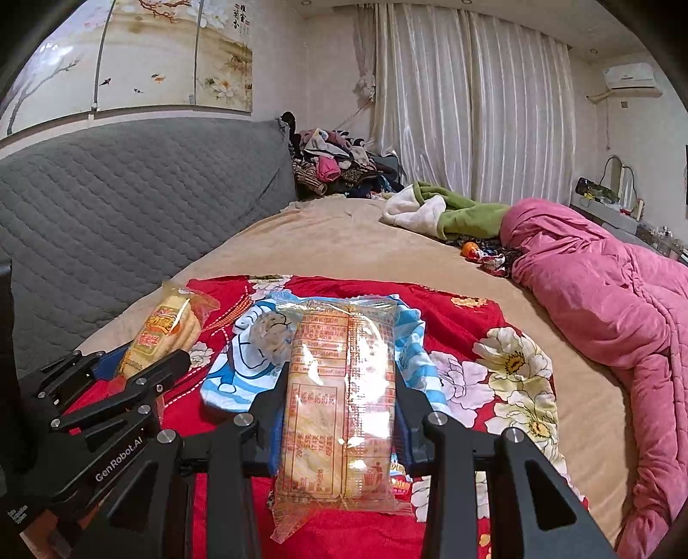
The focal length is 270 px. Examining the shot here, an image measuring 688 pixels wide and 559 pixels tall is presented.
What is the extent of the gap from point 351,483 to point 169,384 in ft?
0.418

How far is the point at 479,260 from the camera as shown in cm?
76.4

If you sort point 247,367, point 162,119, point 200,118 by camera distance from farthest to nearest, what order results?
1. point 200,118
2. point 162,119
3. point 247,367

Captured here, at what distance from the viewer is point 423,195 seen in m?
1.088

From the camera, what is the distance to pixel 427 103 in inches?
72.86

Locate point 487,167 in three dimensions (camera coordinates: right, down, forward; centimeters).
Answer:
(142.1, -129.4, 205.2)

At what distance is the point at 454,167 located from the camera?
2109 millimetres

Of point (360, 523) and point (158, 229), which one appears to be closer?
point (360, 523)

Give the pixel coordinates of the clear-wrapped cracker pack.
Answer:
[339, 408]

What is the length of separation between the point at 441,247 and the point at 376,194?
1.063 m

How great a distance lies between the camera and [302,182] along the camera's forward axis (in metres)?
1.679

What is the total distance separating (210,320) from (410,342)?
0.402 m

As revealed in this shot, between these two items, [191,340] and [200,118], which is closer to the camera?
[191,340]

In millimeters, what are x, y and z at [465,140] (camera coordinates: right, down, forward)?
(1168, -1505, 1947)

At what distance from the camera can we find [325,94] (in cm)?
203.9

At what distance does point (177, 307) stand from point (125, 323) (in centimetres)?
57.3

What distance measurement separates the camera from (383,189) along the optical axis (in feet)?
6.167

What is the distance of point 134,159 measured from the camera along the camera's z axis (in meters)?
0.566
